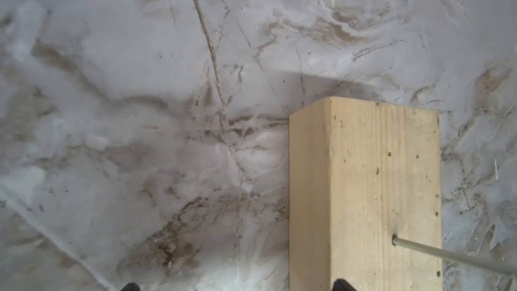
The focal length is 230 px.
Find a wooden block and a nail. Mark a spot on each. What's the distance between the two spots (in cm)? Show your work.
Wooden block: at (365, 148), depth ≈ 12.3 cm
Nail: at (401, 243), depth ≈ 12.5 cm
Offset across the image ≈ 5.4 cm
Depth offset = 12.5 − 12.3 = 0.2 cm
Straight-line distance = √(offset across the image² + depth offset²) = √(5.4² + 0.2²) = 5.4 cm
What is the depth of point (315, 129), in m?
0.125
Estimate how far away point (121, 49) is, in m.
0.126
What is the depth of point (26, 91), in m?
0.113
